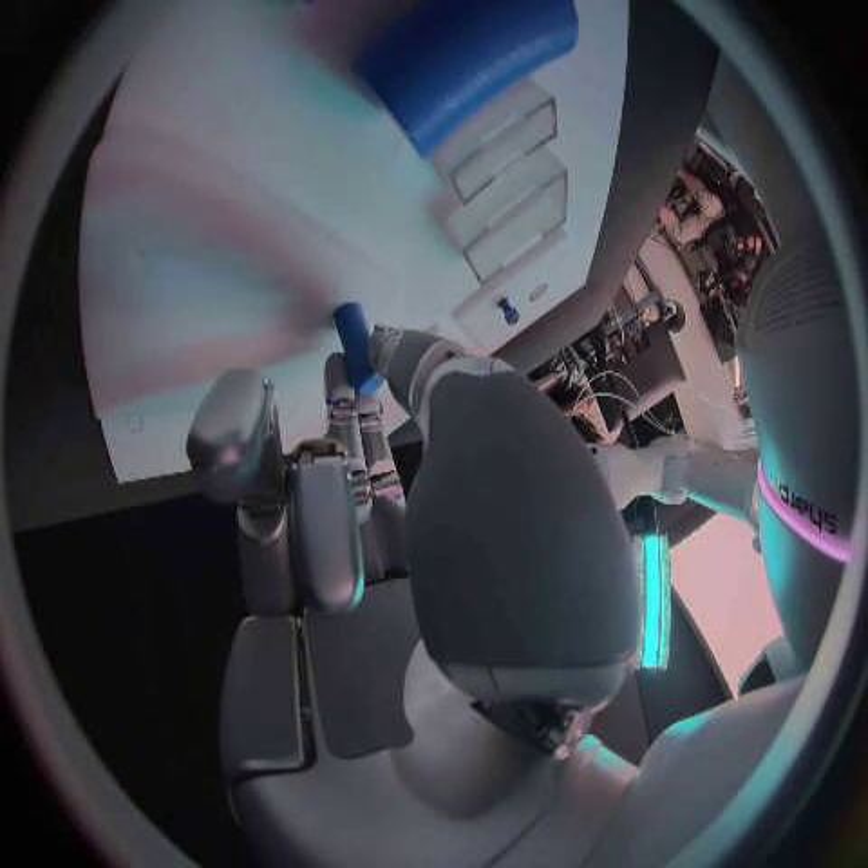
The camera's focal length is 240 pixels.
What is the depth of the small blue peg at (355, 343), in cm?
11.2
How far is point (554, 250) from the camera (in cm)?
17.3
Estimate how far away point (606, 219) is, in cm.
16.3
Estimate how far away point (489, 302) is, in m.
0.20
